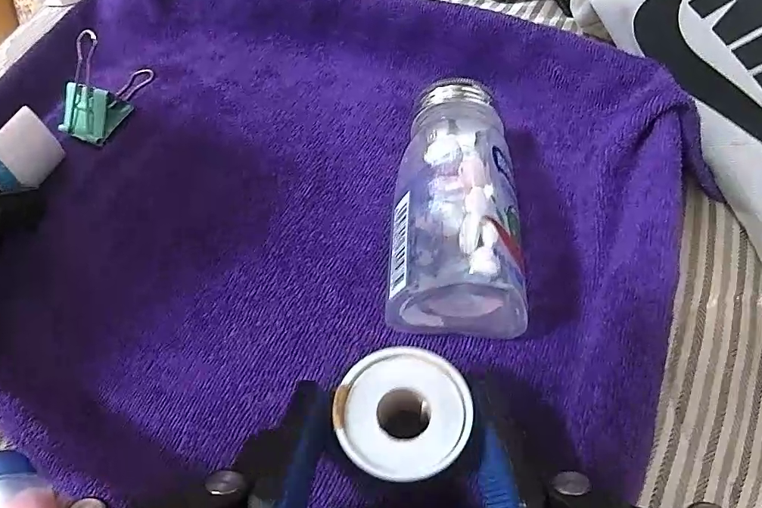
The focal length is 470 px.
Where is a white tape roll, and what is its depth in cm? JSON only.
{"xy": [402, 405], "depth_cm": 10.2}
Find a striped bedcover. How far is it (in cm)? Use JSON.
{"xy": [756, 429], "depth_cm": 12.0}
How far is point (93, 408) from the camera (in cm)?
12.7
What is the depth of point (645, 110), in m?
0.138
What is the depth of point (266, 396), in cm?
13.0
